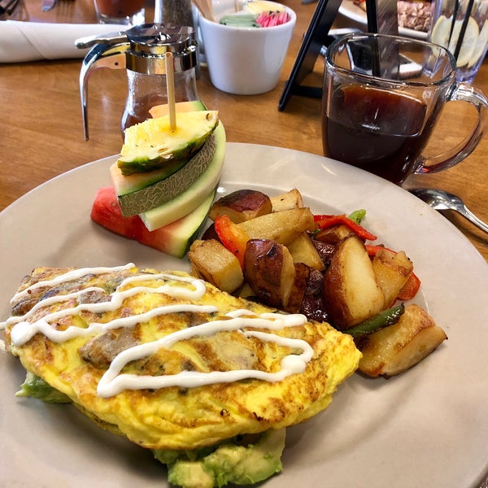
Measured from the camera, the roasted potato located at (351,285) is 44.3cm away.
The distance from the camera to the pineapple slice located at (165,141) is 51.4cm.
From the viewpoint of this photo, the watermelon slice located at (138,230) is 51.8cm away.
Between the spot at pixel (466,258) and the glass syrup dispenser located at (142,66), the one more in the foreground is the spot at pixel (466,258).
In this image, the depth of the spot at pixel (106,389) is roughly 37.4cm.
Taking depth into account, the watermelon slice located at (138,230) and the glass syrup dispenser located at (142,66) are 13.7cm apart.
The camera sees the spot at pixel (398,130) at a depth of 54.3cm.
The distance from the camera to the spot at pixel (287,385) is 38.9cm.
